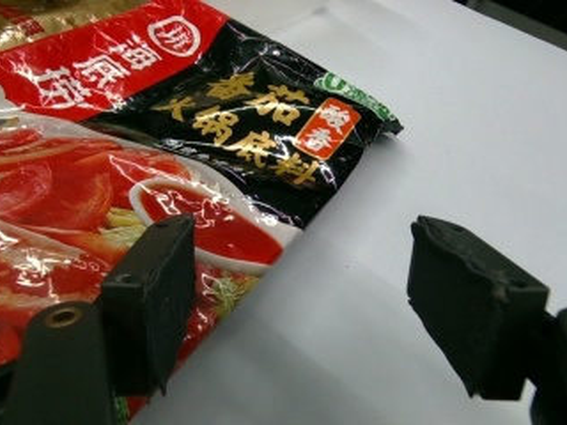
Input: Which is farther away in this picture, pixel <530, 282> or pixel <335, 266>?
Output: pixel <335, 266>
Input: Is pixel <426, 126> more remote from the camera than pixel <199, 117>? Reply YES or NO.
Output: YES
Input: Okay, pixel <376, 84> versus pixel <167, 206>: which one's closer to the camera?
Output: pixel <167, 206>
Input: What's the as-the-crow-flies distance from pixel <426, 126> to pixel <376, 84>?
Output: 4.6 cm
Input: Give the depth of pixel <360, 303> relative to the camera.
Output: 15.1 cm
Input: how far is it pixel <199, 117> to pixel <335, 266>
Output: 8.4 cm
